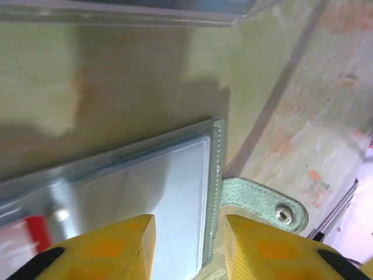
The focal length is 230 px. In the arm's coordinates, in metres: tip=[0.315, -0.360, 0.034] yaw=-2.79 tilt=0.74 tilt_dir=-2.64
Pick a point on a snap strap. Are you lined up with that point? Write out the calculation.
Snap strap: at (262, 203)
Spot straight below the gripper: (172, 198)
Error right in the picture ≈ 0.053 m
Error up in the picture ≈ -0.022 m
Picture right, in the arm's axes = (cos(yaw), sin(yaw)) = (cos(-2.79), sin(-2.79)) = (-0.939, -0.344)
Picture up, in the arm's axes = (-sin(yaw), cos(yaw)) = (0.344, -0.939)
Move = error right × picture right + error up × picture up = 0.053 × (-0.939, -0.344) + (-0.022) × (0.344, -0.939) = (-0.057, 0.002) m
New position = tip + move = (0.315, -0.360) + (-0.057, 0.002) = (0.258, -0.358) m
Length of the move = √((-0.057)² + 0.002²) = 0.057 m
Lined up (within 0.02 m)? 0.057 ≥ 0.02, so no
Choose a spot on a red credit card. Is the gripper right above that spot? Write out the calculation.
Red credit card: at (24, 233)
Spot straight below the gripper: (172, 198)
Error right in the picture ≈ -0.053 m
Error up in the picture ≈ 0.014 m, ignoring height (the point only appears below the landing spot because of the viewpoint)
Picture right, in the arm's axes = (cos(yaw), sin(yaw)) = (cos(-2.79), sin(-2.79)) = (-0.939, -0.344)
Picture up, in the arm's axes = (-sin(yaw), cos(yaw)) = (0.344, -0.939)
Move = error right × picture right + error up × picture up = -0.053 × (-0.939, -0.344) + 0.014 × (0.344, -0.939) = (0.055, 0.005) m
New position = tip + move = (0.315, -0.360) + (0.055, 0.005) = (0.370, -0.355) m
Length of the move = √(0.055² + 0.005²) = 0.055 m
Lined up (within 0.02 m)? 0.055 ≥ 0.02, so no
